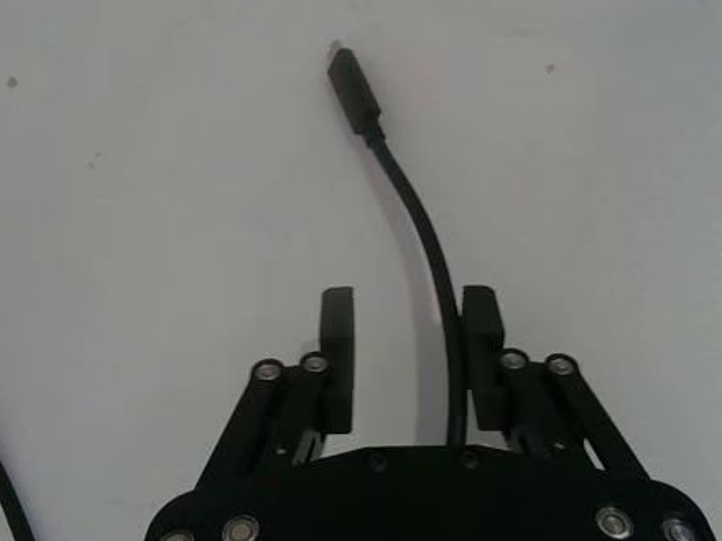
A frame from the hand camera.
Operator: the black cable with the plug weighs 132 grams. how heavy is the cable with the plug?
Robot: 132 grams
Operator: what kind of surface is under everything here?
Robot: it's a plain, pale surface with a few small dark specks on it.
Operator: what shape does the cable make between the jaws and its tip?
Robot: a gentle curve
Operator: Pixel <342, 500> or pixel <520, 222>, farther from camera? Format: JSON
Robot: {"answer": "pixel <520, 222>"}
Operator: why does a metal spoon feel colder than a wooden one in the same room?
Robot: metal conducts heat away from your hand faster than wood does.
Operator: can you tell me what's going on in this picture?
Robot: a black two-jaw gripper is reaching over a pale surface, with a black cable running between its jaws and ending in a plug.
